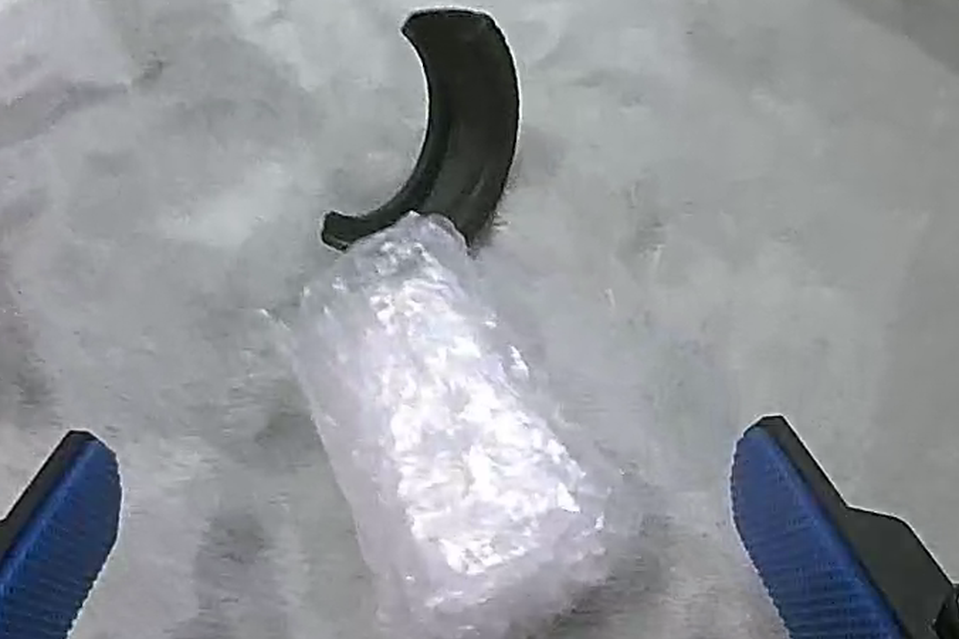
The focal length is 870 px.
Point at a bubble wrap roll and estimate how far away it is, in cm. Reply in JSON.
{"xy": [484, 524], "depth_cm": 10.9}
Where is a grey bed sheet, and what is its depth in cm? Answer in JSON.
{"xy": [847, 185], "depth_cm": 17.3}
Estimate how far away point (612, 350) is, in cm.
15.2
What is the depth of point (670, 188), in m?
0.176
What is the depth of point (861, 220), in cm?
16.6
